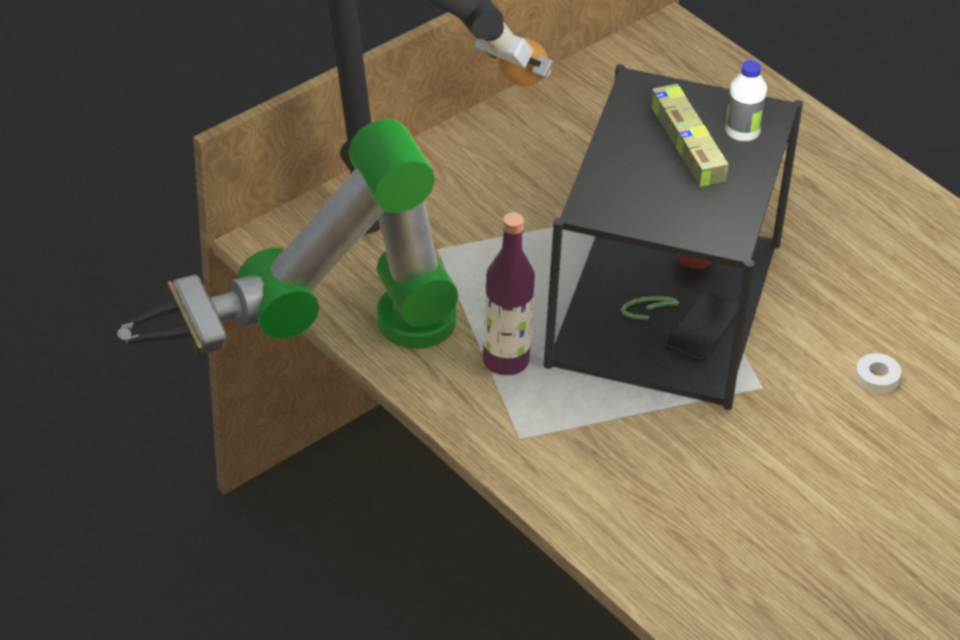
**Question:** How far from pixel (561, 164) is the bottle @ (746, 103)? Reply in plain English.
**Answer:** approx 0.55m

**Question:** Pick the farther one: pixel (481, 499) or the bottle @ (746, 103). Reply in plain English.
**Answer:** Pixel (481, 499) is the farther one.

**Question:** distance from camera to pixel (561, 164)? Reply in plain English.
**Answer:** Roughly 4.19m from the viewpoint.

